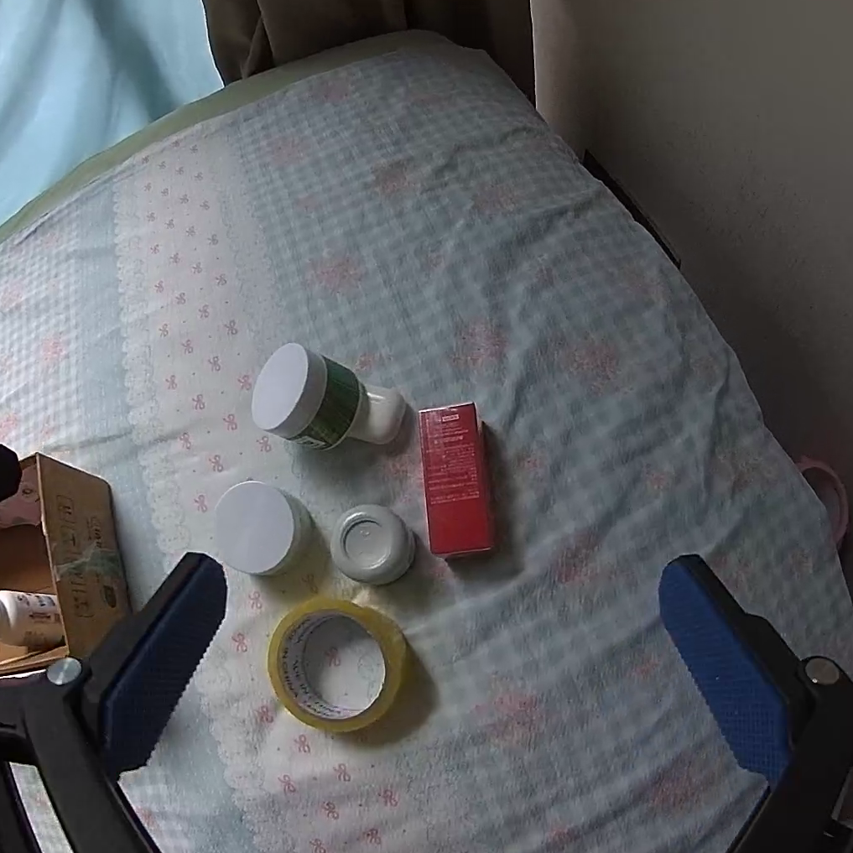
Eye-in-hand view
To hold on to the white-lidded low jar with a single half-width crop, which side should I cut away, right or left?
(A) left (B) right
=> (B)
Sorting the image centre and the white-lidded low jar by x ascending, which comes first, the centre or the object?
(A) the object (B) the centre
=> (A)
